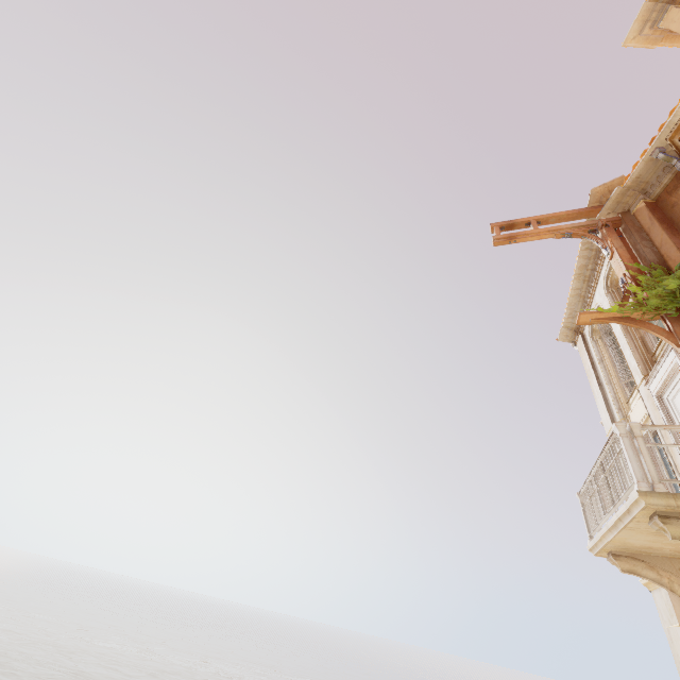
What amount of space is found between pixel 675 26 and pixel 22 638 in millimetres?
95957

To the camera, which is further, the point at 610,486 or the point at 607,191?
the point at 607,191

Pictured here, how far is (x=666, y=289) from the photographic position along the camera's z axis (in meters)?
6.95

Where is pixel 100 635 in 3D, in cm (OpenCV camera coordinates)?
(-5127, 6332, 7275)

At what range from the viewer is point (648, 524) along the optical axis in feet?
16.7

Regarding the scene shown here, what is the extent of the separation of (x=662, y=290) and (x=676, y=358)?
149 centimetres

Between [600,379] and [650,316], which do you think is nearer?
[650,316]

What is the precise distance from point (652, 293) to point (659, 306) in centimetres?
45

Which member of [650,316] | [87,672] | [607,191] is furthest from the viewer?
[87,672]

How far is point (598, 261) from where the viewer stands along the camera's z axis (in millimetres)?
10695

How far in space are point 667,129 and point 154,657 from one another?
97125mm

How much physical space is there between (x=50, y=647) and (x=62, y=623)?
31.1 metres

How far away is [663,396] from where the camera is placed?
790cm

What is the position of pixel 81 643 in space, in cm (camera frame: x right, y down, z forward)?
(-4730, 5546, 6216)

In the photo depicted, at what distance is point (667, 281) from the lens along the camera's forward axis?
6988 millimetres

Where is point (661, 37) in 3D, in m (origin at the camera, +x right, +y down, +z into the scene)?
(8.74, -8.22, 9.25)

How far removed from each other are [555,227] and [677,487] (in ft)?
23.6

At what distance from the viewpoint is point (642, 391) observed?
8.73 m

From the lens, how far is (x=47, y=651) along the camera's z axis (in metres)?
51.7

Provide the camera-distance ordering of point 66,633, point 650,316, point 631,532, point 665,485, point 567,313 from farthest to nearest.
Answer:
point 66,633 → point 567,313 → point 665,485 → point 650,316 → point 631,532

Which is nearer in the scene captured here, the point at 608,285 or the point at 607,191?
the point at 607,191

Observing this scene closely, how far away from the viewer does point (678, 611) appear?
7.48 metres

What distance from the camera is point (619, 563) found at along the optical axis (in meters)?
6.57
